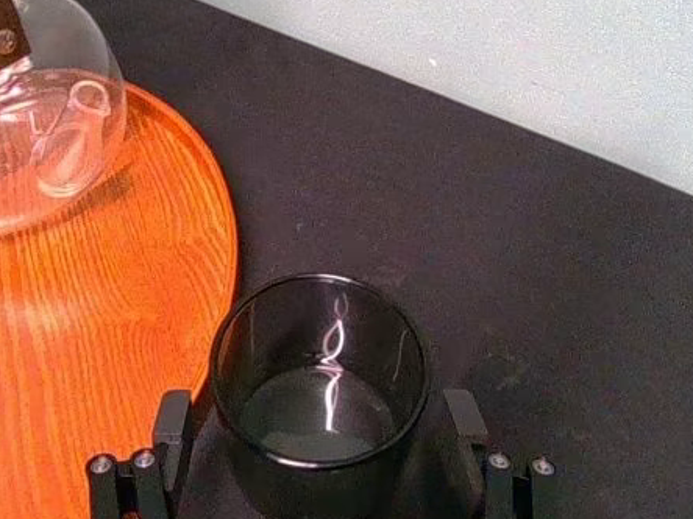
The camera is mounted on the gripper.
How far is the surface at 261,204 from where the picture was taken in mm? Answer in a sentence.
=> The surface at 261,204 is at a depth of 306 mm.
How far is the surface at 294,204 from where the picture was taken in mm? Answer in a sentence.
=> The surface at 294,204 is at a depth of 307 mm.
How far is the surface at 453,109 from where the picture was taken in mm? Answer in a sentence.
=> The surface at 453,109 is at a depth of 362 mm.
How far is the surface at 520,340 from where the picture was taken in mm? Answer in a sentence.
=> The surface at 520,340 is at a depth of 261 mm.
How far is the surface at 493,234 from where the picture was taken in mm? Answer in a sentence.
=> The surface at 493,234 is at a depth of 299 mm.
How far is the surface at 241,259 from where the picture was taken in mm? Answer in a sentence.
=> The surface at 241,259 is at a depth of 283 mm.
